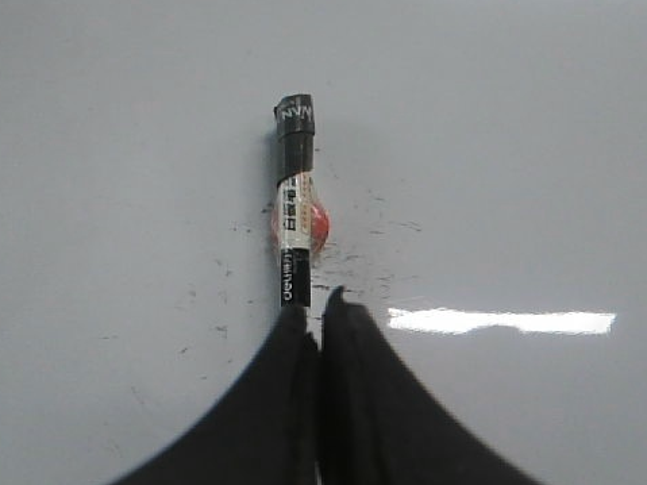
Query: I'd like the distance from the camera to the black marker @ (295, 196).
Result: Approx. 27.1 cm.
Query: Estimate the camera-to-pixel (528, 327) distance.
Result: Approx. 33.6 cm.
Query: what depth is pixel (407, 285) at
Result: Approx. 34.1 cm.
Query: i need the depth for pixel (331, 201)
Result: Approx. 35.0 cm.
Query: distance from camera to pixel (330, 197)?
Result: Approx. 35.0 cm.
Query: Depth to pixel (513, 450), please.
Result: Approx. 32.6 cm.
